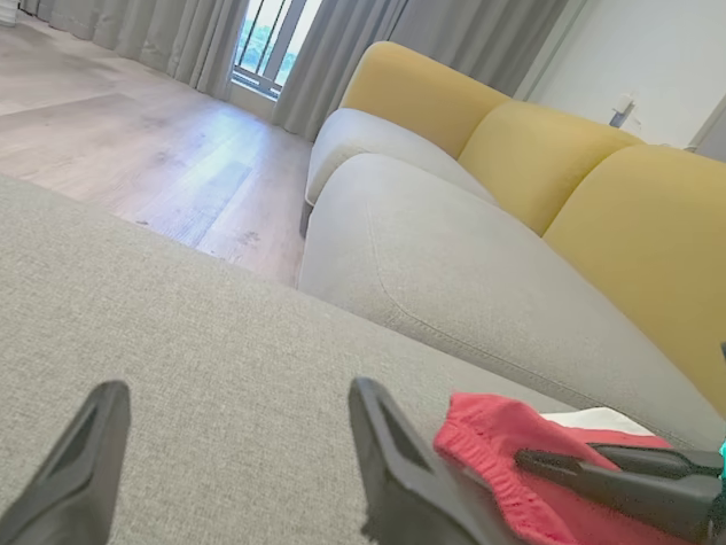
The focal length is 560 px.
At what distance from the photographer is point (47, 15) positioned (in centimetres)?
329.8

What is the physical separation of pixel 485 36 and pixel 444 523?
386.6 centimetres

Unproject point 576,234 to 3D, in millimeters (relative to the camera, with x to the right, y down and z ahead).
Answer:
(534, -89, 1620)

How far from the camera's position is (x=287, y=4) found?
3661 mm

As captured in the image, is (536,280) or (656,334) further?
(656,334)

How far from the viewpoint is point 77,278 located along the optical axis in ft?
0.991

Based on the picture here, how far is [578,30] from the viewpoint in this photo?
3.244 metres

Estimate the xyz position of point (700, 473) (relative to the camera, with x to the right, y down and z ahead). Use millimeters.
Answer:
(153, 93, 281)

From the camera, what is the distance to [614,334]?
2.989ft

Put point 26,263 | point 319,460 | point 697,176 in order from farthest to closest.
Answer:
point 697,176, point 26,263, point 319,460

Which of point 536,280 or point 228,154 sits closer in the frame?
point 536,280

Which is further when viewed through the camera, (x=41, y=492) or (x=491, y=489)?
(x=491, y=489)

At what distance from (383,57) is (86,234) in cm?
265.4

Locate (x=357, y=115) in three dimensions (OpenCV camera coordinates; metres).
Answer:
(-0.039, -0.660, 2.551)

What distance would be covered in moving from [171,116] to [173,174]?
880 mm

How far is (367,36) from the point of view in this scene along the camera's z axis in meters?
3.576

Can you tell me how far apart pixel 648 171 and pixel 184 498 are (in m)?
1.500

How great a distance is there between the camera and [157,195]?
1.597 metres

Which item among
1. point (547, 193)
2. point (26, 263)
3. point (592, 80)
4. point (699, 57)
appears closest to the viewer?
point (26, 263)

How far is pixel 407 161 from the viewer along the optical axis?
1.756 m

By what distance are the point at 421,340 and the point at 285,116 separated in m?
3.244

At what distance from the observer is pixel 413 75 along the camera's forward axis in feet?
9.249

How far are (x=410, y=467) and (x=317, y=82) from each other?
3749mm
